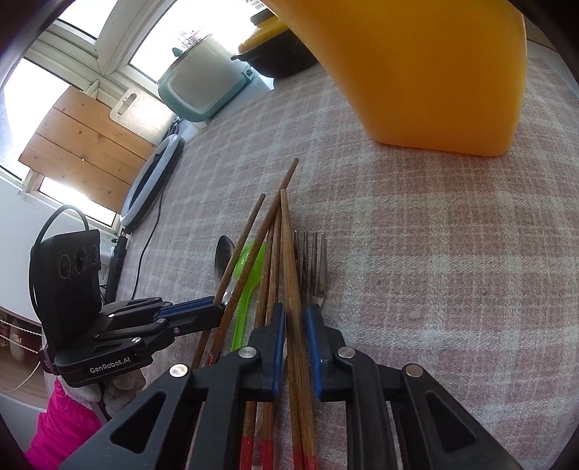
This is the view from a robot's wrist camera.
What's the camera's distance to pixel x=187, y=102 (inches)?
It's about 12.6 in away.

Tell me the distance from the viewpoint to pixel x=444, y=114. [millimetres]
Its depth is about 82 mm.

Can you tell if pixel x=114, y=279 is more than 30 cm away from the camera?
yep

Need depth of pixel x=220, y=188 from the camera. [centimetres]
Around 24.1 cm.

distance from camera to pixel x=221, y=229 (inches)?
Roughly 8.3 in from the viewpoint.

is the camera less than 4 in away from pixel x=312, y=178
nope

